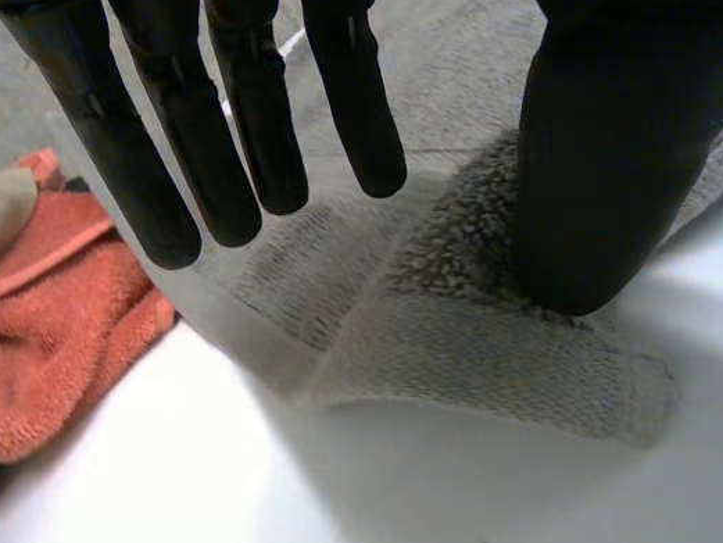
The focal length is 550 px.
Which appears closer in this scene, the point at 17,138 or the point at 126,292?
the point at 126,292

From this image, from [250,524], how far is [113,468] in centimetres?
8.0

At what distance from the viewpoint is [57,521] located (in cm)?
19.4

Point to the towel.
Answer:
[482, 343]

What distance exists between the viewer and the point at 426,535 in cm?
12.0

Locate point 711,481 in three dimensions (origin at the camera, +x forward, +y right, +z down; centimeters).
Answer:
(10.7, 6.7, 4.0)

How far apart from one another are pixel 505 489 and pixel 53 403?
0.19 m

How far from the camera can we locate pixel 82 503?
0.634 feet

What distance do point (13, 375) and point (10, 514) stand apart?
56 mm

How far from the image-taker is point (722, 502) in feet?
0.34

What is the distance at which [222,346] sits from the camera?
20.2 cm

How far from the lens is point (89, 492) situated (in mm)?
195

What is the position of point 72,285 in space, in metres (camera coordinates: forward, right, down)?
(0.247, -0.135, 0.007)

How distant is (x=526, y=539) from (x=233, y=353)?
119 millimetres

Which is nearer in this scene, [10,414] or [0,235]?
[10,414]

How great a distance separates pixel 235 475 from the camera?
161 millimetres

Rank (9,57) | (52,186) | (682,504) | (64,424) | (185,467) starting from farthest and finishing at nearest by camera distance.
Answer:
(9,57) → (52,186) → (64,424) → (185,467) → (682,504)

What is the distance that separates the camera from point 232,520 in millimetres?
152
